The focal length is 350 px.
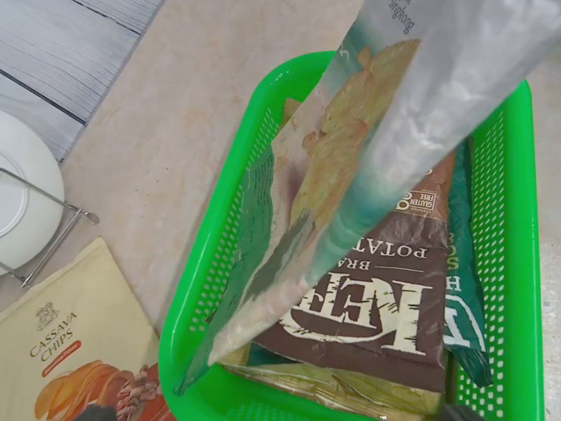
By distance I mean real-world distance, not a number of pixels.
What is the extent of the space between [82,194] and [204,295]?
31.1 centimetres

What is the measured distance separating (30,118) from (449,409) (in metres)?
0.65

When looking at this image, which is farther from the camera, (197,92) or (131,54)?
(131,54)

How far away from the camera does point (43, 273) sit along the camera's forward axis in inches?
17.54

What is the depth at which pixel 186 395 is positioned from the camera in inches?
9.95

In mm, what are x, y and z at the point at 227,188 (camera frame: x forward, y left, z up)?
(333, 51, 19)

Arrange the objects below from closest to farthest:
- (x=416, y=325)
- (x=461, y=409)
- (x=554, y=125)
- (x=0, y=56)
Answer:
(x=461, y=409) < (x=416, y=325) < (x=554, y=125) < (x=0, y=56)

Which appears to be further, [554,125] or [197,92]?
[197,92]

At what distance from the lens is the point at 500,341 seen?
242mm

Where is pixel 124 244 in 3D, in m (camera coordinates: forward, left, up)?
(0.439, 0.201, -0.042)

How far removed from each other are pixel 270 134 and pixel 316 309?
7.82 inches

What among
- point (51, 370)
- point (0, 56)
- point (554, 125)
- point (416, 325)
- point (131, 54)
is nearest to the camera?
point (416, 325)

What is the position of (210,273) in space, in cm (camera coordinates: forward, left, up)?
(30.9, 6.3, -5.3)

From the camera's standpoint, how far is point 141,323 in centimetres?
37.8

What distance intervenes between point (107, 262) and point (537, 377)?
0.43 metres

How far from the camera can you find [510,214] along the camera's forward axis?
0.883 ft

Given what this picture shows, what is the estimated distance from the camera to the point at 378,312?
10.04 inches

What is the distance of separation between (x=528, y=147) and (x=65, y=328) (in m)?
0.48

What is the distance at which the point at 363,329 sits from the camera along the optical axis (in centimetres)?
25.3

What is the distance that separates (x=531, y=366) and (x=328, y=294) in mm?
132

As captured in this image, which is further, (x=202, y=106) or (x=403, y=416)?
(x=202, y=106)

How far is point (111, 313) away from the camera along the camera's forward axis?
38.8cm

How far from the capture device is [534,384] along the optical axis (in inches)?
8.48
